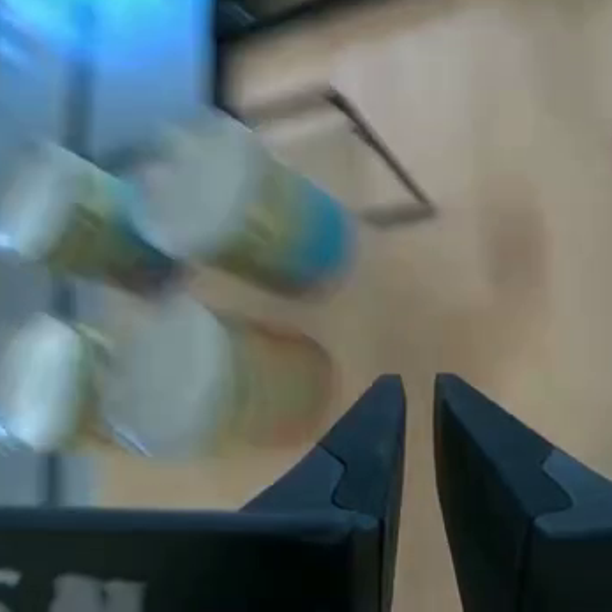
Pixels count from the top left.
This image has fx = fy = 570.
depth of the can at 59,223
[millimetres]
~294 mm.
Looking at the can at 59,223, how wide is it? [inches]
~2.3 in.
